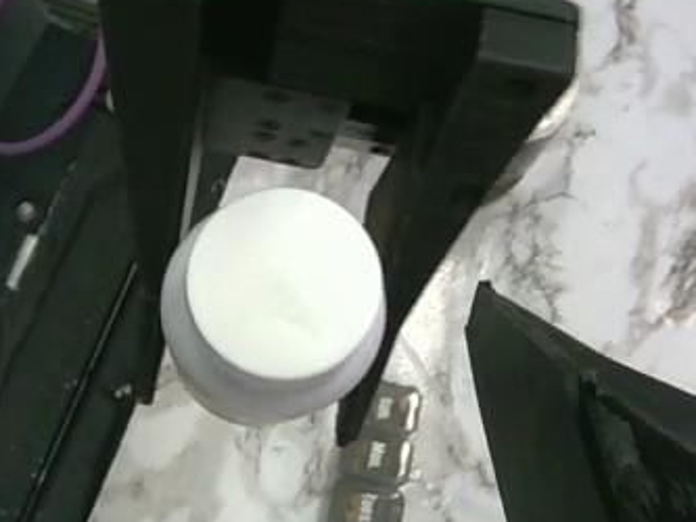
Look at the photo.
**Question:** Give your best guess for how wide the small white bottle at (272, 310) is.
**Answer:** I'd say 4.8 cm.

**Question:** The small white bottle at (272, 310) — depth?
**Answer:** I'd say 15.8 cm.

